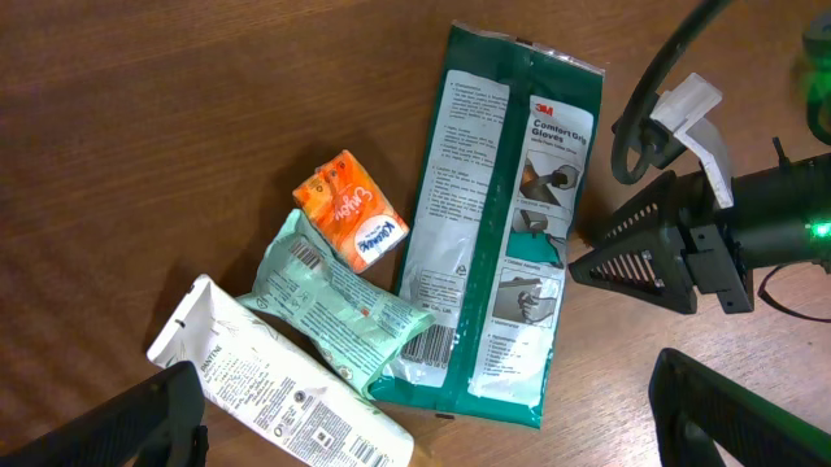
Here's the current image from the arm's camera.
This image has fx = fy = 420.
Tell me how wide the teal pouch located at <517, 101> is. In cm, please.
In reality, the teal pouch located at <517, 101> is 11.9 centimeters wide.
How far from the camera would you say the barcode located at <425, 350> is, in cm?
Relative to the camera, the barcode located at <425, 350> sits at a depth of 31.7 centimeters.
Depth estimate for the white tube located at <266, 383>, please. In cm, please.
The camera is separated from the white tube located at <266, 383> by 28.3 centimeters.
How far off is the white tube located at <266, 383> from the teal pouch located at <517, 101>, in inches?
The straight-line distance between the teal pouch located at <517, 101> and the white tube located at <266, 383> is 11.0 inches.
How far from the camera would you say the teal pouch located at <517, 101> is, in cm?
The z-distance from the camera to the teal pouch located at <517, 101> is 33.7 centimeters.
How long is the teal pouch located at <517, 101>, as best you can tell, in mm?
The true length of the teal pouch located at <517, 101>, not its pixel size, is 300 millimeters.
